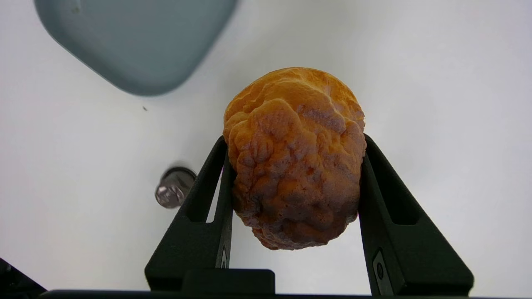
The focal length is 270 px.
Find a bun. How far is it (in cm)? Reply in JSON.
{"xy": [294, 115], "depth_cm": 9.6}
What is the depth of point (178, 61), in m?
0.220
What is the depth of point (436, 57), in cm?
21.9
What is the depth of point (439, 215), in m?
0.234
